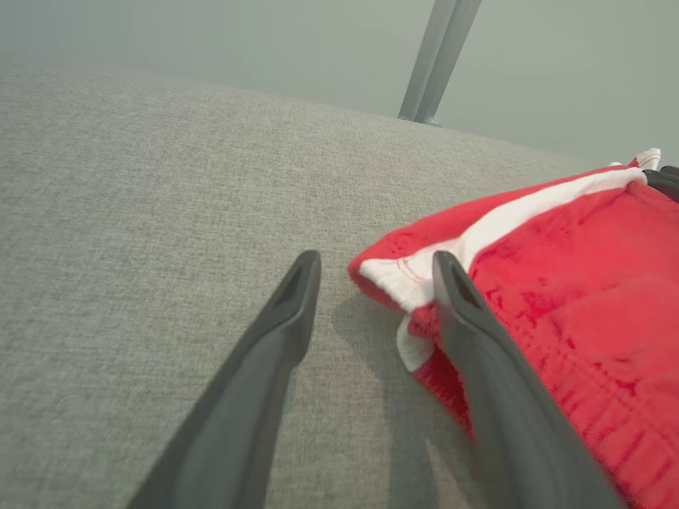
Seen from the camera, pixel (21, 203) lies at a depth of 5.6 in.
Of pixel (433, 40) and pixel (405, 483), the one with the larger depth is pixel (433, 40).
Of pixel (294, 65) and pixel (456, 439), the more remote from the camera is pixel (294, 65).
